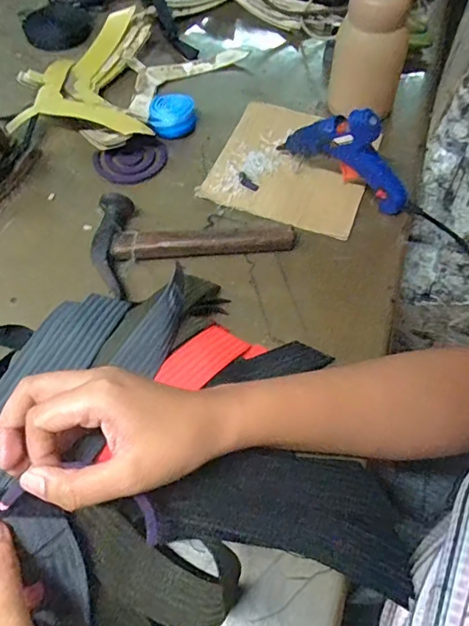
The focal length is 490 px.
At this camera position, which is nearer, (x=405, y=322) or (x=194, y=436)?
(x=194, y=436)

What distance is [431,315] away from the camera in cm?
62.4

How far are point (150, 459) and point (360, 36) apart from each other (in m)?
0.438

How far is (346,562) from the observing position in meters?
0.324

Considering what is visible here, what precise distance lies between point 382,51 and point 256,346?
1.076ft

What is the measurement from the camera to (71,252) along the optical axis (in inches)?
18.43

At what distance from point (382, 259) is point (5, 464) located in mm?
342

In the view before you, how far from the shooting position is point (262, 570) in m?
0.334

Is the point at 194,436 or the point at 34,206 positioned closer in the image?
the point at 194,436

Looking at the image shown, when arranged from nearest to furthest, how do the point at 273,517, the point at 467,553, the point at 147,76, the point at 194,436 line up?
the point at 467,553
the point at 194,436
the point at 273,517
the point at 147,76

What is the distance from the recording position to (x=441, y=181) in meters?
0.512

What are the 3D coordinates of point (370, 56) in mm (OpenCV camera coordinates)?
(141, -266, 483)

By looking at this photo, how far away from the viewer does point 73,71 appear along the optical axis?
0.569 metres

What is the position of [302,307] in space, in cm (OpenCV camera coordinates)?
(6.0, -0.5, 42.7)

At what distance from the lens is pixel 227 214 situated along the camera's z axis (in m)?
0.480

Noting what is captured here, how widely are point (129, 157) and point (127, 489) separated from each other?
36.9 cm

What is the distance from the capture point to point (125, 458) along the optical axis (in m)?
0.268

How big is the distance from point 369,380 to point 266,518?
0.113 metres

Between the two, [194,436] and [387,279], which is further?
[387,279]

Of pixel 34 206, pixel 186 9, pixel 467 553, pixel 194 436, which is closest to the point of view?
pixel 467 553

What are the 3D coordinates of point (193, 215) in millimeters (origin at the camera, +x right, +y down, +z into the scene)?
(-41, -98, 483)

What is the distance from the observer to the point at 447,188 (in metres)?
0.511

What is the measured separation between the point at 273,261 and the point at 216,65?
1.059 ft
